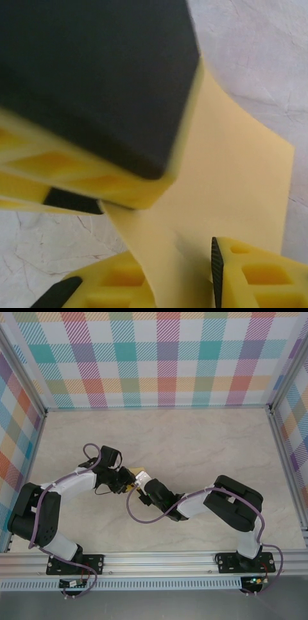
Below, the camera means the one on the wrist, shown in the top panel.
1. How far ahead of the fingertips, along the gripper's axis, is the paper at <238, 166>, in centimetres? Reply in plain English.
For the fingertips to be even with the paper at <238, 166>, the arm must advance 6.8 cm.
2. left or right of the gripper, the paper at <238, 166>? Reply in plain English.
Measured against the claw, the paper at <238, 166> lies right.
